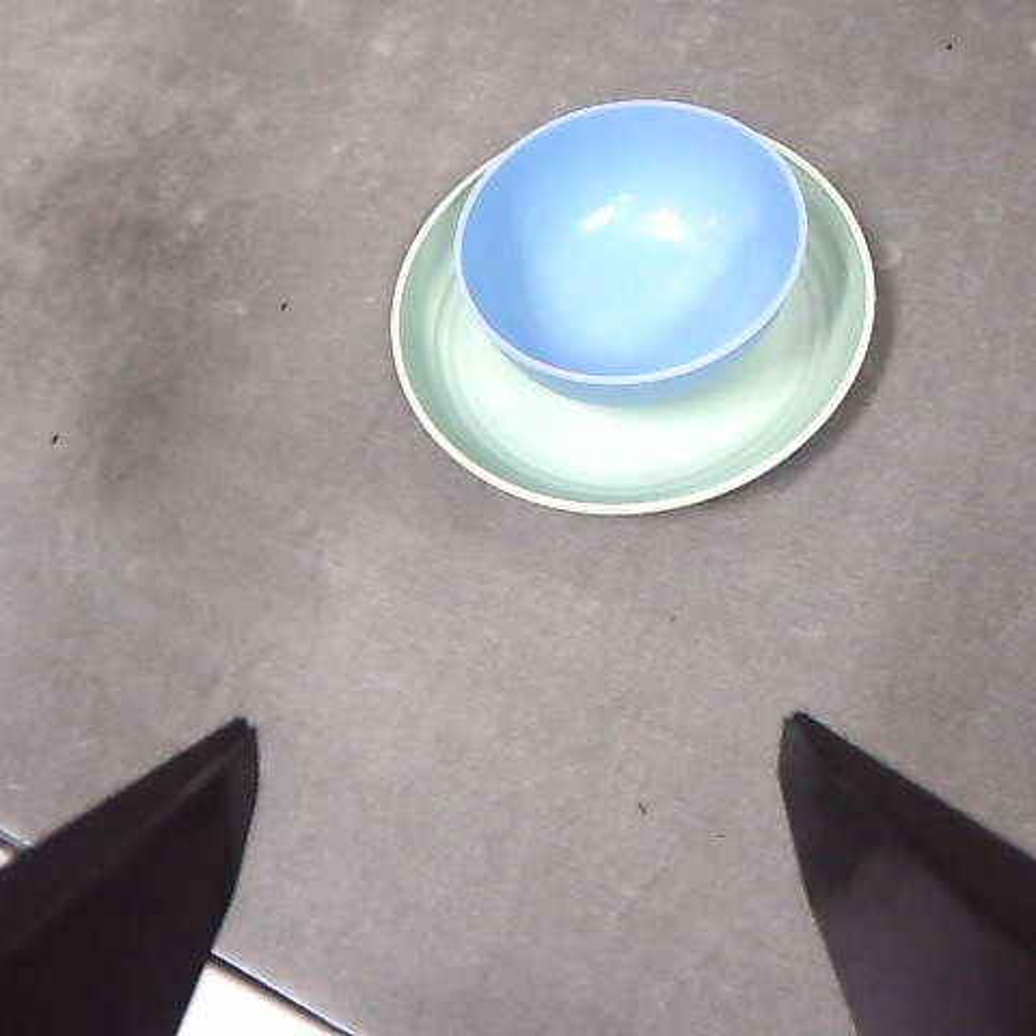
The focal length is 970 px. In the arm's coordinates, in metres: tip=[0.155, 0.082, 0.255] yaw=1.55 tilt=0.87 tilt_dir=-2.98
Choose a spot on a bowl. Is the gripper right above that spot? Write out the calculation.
Bowl: pixel (626, 247)
Going straight down, the gripper lands at: (665, 923)
Offset right in the picture ≈ 0.002 m
Offset up in the picture ≈ 0.285 m
Picture right, in the arm's axes = (cos(yaw), sin(yaw)) = (cos(1.55), sin(1.55)) = (0.021, 1.000)
Picture up, in the arm's axes = (-sin(yaw), cos(yaw)) = (-1.000, 0.021)
Move = offset right × picture right + offset up × picture up = 0.002 × (0.021, 1.000) + 0.285 × (-1.000, 0.021) = (-0.285, 0.008) m
Target = tip + move = (0.155, 0.082) + (-0.285, 0.008) = (-0.130, 0.090) m
Length of the move = √((-0.285)² + 0.008²) = 0.285 m
Lined up (within 0.02 m)? 0.285 ≥ 0.02, so no
